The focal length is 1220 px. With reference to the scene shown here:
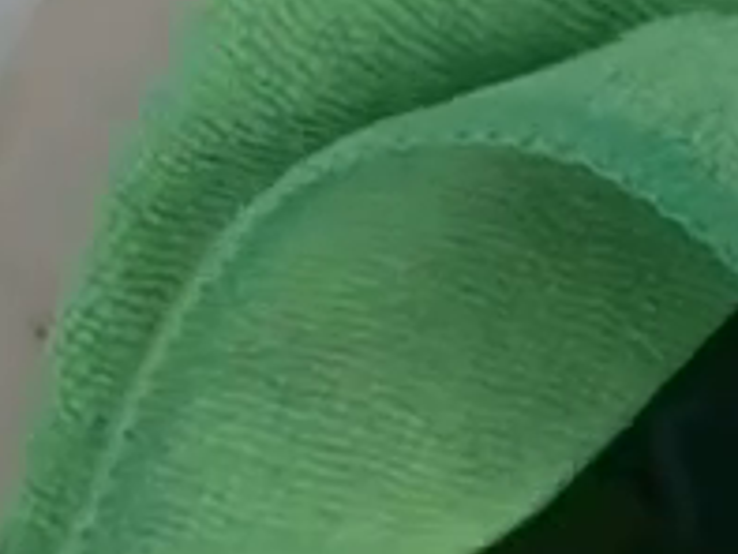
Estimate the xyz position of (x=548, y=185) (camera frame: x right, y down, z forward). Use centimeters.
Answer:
(1.9, -1.0, 12.8)

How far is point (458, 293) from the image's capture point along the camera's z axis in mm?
133

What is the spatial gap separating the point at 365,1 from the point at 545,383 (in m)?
0.04

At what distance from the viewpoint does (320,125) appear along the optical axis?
0.13m

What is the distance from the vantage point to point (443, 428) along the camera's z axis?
135 mm

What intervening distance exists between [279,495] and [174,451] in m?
0.01

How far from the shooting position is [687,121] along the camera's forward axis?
0.12 metres

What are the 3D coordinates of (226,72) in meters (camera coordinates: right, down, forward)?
(-0.014, -0.021, 0.133)

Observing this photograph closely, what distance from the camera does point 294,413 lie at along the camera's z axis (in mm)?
135

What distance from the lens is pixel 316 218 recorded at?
13.3cm

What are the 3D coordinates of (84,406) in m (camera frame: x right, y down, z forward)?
(-0.028, 0.013, 0.142)

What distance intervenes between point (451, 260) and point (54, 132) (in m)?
0.05

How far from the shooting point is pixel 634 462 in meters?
0.07

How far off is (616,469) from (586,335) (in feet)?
0.19

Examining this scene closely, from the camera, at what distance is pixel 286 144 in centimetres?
13.4

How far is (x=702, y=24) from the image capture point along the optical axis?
4.86 inches

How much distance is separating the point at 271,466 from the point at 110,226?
3.0 cm

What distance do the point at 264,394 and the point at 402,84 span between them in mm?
35
